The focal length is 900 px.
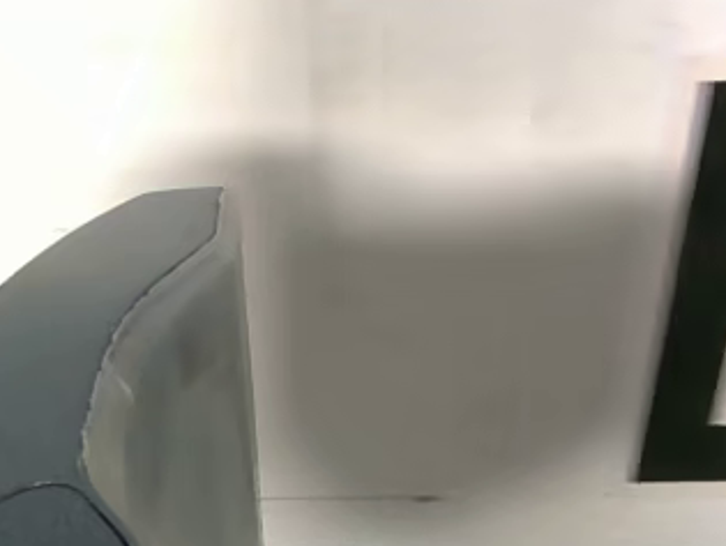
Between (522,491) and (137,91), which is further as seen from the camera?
(522,491)

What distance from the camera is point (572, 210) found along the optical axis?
0.209 m

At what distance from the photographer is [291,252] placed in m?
0.208

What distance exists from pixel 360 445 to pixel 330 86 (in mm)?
95

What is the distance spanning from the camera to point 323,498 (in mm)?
243

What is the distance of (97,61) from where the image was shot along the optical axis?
0.602ft

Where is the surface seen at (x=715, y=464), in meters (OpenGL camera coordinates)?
(0.089, -0.049, -0.246)

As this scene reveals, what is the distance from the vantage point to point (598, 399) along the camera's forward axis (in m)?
0.233

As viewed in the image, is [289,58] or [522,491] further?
[522,491]

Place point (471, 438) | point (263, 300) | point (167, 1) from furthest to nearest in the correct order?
point (471, 438) > point (263, 300) > point (167, 1)

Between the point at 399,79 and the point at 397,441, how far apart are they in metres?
0.095

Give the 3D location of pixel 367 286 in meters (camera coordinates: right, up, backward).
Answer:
(0.001, -0.003, -0.213)

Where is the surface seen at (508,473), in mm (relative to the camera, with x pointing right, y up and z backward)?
(37, -52, -243)

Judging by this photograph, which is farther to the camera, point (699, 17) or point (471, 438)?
point (471, 438)

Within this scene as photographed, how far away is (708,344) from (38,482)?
0.190 m

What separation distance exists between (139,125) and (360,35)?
5.1 cm

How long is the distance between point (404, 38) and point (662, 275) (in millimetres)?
83

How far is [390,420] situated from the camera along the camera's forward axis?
0.232m

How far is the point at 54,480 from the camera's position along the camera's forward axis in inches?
2.86

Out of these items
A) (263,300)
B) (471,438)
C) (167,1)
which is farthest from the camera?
(471,438)

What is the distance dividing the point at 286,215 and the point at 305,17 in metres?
0.044

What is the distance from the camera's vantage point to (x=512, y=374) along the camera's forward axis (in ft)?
0.748

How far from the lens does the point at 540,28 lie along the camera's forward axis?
0.189 metres
